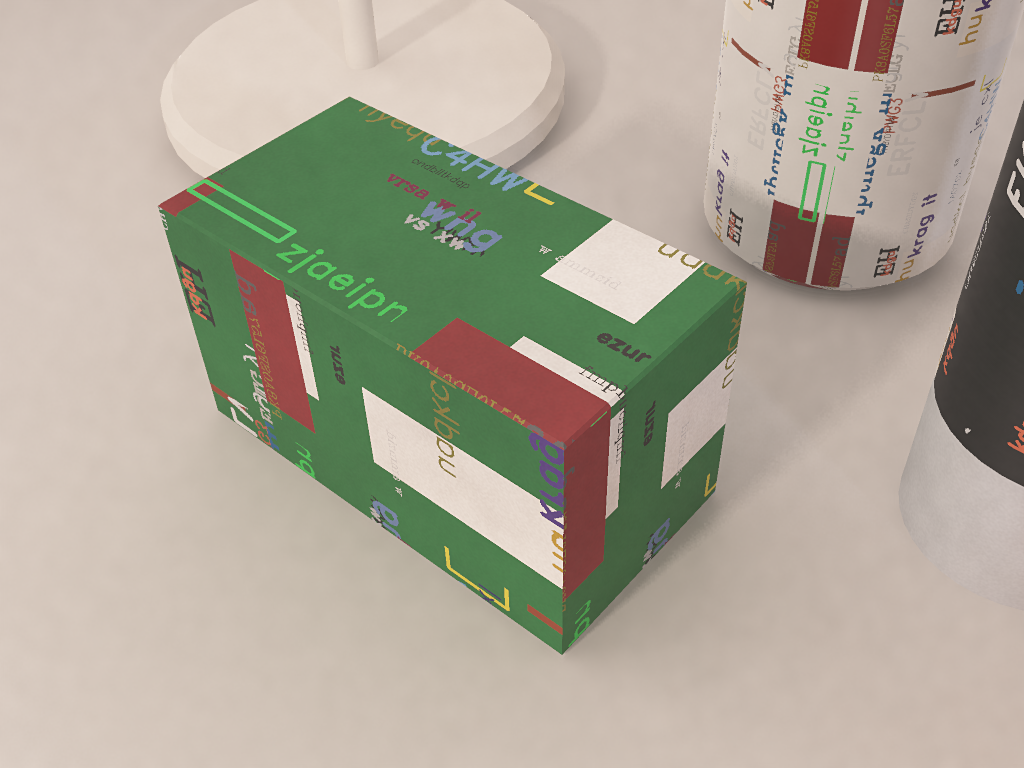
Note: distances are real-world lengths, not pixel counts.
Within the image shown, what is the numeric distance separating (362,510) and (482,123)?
0.533 ft

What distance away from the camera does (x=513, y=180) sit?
10.98 inches

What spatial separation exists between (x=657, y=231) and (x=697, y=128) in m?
0.066

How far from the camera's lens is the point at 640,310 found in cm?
24.4

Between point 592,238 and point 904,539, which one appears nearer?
point 592,238

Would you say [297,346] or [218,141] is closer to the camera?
[297,346]

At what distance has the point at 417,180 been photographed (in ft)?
0.919

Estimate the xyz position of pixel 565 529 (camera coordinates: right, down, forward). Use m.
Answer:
(0.011, 0.030, 0.234)

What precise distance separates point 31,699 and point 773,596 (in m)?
0.175

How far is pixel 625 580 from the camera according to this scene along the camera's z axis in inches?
10.91

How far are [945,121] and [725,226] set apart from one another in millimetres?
74

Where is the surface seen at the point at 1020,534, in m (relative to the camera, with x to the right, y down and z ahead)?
(0.114, 0.034, 0.257)

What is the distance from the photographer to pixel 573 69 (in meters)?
0.459

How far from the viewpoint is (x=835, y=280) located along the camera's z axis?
348 mm

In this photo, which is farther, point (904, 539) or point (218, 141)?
point (218, 141)

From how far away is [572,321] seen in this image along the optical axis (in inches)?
9.51

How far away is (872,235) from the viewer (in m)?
0.335

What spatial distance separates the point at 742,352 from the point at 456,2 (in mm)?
212

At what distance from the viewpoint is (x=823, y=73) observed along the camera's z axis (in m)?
0.304

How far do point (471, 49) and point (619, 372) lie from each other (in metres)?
0.244

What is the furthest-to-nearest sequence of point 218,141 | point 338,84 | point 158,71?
1. point 158,71
2. point 338,84
3. point 218,141

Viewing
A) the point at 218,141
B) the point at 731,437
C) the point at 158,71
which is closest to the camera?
the point at 731,437

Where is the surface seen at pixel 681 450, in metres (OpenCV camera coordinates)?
(0.039, 0.015, 0.266)
